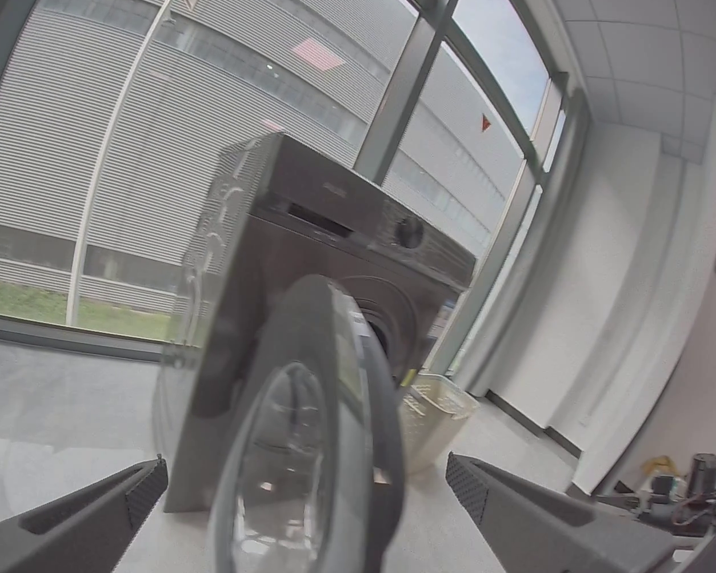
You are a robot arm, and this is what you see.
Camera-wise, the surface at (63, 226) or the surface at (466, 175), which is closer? The surface at (63, 226).
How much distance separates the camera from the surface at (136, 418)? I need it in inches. 27.0 in.
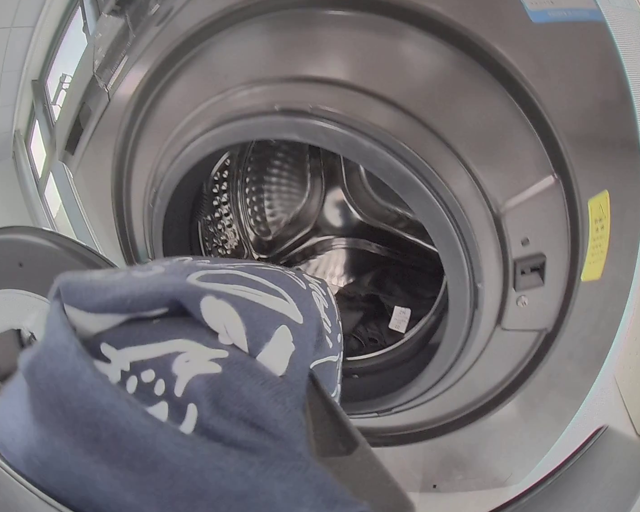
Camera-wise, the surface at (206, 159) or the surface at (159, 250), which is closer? The surface at (206, 159).
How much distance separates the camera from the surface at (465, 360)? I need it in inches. 6.6 in.
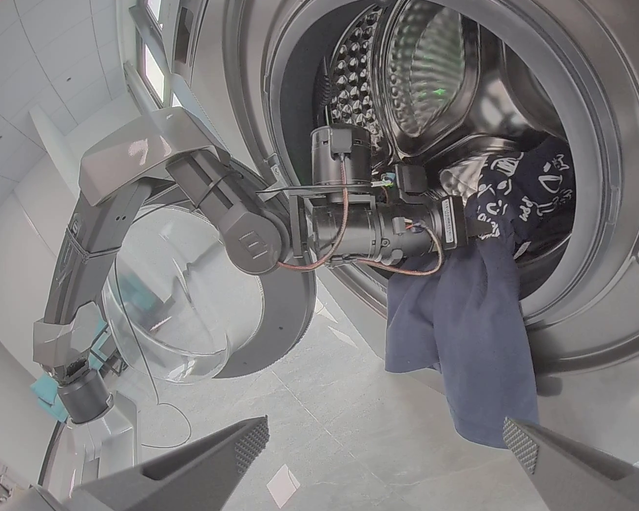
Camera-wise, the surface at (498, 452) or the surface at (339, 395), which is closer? The surface at (498, 452).
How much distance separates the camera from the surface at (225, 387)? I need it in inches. 37.2 in.
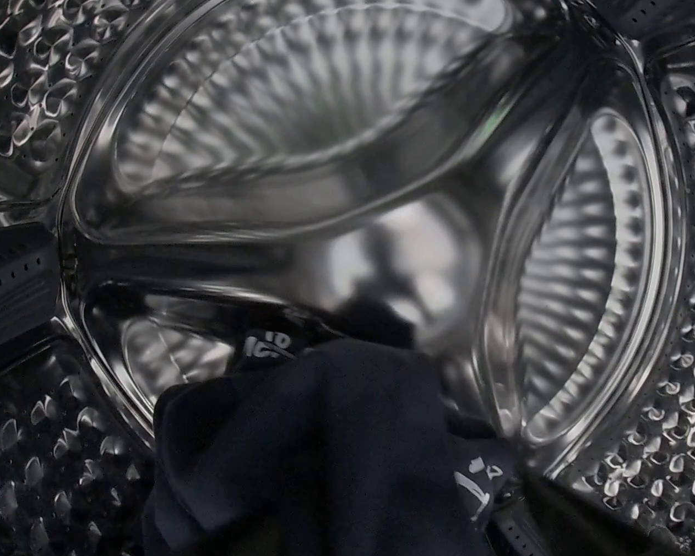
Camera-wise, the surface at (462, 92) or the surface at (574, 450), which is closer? The surface at (462, 92).
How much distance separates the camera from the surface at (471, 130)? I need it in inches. 5.1 in.
